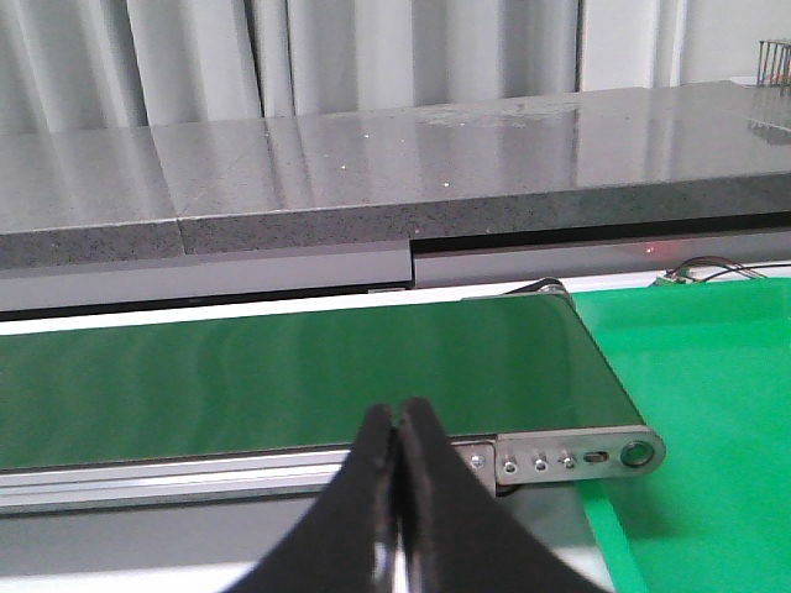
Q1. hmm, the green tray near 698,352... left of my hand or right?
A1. Right.

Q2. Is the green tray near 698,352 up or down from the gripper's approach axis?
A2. Down.

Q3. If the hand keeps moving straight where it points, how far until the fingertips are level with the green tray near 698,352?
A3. Approximately 32.4 centimeters.

